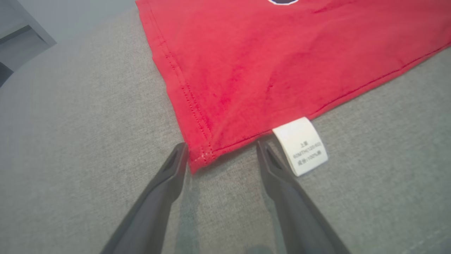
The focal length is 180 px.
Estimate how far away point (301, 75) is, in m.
0.129
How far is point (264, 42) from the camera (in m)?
0.153
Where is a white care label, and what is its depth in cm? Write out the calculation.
Location: (301, 146)
Edge pixels: (290, 122), (313, 168)
Span in pixels = √((313 − 290)² + (168 − 122)²) = 51 px
True span ≈ 3.1 cm
Depth = focal length × true span ÷ span in pixels = 180 × 3.1 ÷ 51 = 10.9 cm
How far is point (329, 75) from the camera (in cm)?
12.7
